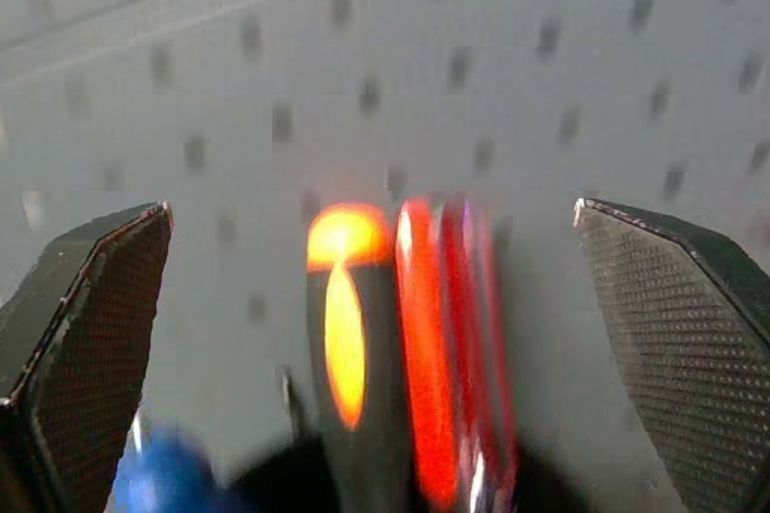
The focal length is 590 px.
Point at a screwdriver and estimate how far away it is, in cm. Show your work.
Position in the image: (352, 288)
Edges: (312, 370), (404, 362)
Apparent size = √((404 - 312)² + (370 - 362)²) = 92 px
Physical size ≈ 2.3 cm
Distance = focal length · physical size / apparent size = 590 · 2.3 / 92 = 14.8 cm
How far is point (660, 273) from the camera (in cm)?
7.9
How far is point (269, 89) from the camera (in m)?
0.17
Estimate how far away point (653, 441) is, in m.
0.08
